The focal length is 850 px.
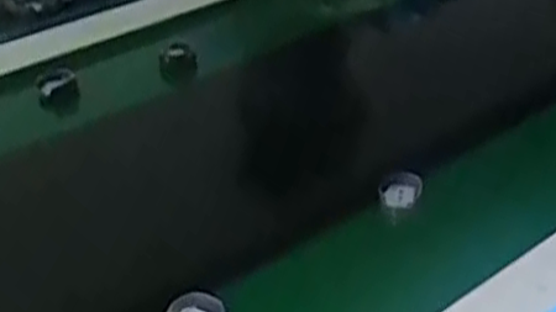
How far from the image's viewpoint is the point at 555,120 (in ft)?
1.790

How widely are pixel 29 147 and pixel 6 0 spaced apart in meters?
0.173

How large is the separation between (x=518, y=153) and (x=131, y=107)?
0.311m

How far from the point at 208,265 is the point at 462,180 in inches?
12.95

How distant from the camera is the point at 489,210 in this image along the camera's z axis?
651 mm

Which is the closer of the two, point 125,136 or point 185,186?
point 125,136

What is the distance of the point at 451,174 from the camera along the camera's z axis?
0.622 metres

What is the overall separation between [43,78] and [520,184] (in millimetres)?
367

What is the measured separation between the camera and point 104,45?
703 mm

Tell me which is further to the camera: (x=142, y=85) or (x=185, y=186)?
(x=185, y=186)

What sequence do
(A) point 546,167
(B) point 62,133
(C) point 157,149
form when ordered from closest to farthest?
(A) point 546,167 → (B) point 62,133 → (C) point 157,149

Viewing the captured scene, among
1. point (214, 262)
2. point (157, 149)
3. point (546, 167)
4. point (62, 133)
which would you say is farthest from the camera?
point (214, 262)

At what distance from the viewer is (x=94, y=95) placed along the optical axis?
2.182ft

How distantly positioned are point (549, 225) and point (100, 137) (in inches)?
14.75

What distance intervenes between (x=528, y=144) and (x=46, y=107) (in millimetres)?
359

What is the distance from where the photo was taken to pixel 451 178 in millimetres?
625

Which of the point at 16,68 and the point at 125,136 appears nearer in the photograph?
the point at 16,68

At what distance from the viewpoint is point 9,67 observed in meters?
0.641

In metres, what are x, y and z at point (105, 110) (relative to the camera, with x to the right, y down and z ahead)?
(-0.136, -0.036, 0.678)

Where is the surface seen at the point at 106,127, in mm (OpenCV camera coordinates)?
(-137, -23, 689)

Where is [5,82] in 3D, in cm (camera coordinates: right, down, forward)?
(-20.4, -5.6, 64.6)

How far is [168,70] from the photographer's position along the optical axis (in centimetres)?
69.8

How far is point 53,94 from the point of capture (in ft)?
2.131
